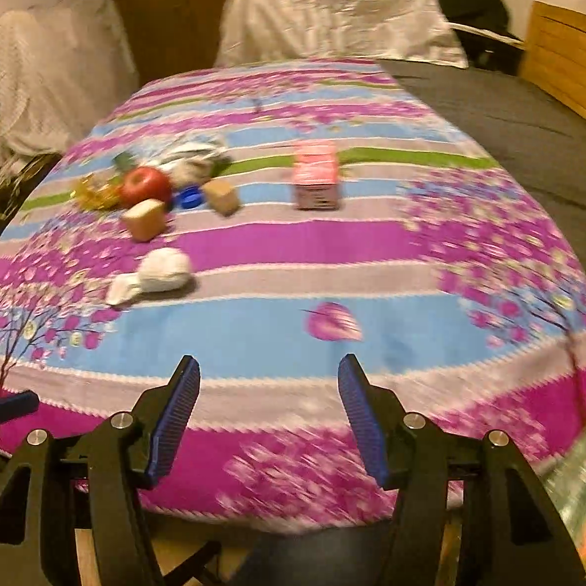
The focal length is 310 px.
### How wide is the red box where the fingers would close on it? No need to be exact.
0.06 meters

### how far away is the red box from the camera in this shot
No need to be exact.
0.36 meters

